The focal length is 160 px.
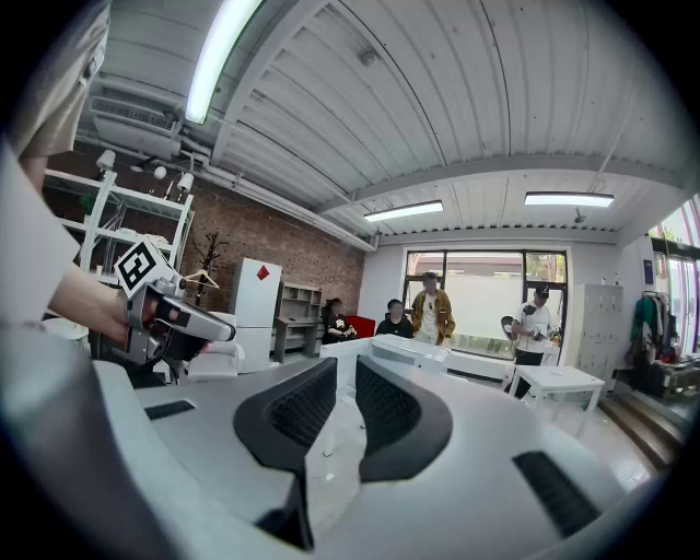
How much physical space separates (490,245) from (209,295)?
5121 mm

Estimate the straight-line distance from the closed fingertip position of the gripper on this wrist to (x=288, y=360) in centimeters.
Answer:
318.4

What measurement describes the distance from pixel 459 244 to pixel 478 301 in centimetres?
130.5

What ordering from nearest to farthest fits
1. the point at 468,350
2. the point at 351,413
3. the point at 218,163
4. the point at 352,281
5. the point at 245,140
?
1. the point at 351,413
2. the point at 245,140
3. the point at 218,163
4. the point at 468,350
5. the point at 352,281

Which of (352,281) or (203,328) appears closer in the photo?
(203,328)

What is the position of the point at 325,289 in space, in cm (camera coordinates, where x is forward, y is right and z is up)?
(370.4, -56.0, -27.8)

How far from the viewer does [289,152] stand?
70.35 inches

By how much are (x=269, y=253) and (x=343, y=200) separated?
1571 millimetres

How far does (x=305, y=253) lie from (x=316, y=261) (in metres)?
0.325

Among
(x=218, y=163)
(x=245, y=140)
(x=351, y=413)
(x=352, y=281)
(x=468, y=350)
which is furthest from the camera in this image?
(x=352, y=281)

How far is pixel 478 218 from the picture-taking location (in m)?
2.508

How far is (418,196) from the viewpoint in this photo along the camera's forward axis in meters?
2.364

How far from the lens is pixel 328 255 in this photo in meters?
3.736

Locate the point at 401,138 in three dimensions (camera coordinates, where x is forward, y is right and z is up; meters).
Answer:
(1.410, 0.550, 1.475)

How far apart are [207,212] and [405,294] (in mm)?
4361

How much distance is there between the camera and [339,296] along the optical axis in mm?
4045

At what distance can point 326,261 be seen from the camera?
369.8cm

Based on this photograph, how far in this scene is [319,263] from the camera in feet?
11.652

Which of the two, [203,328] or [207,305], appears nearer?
[203,328]

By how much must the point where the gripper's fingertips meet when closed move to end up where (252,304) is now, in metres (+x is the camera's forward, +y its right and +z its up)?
(1.835, -1.260, -0.304)

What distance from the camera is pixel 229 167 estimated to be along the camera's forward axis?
6.693ft

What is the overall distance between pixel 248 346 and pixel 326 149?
2.712 m

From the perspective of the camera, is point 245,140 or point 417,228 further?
point 417,228

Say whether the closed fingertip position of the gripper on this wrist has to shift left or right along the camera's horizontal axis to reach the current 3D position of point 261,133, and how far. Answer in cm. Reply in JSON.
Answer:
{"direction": "left", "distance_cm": 105.1}

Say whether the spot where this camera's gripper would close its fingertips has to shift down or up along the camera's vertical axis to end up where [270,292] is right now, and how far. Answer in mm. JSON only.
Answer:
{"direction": "down", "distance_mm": 161}

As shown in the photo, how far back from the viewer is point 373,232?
4.190 m

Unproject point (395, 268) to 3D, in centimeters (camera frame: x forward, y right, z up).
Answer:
(414.1, 115.9, 21.9)
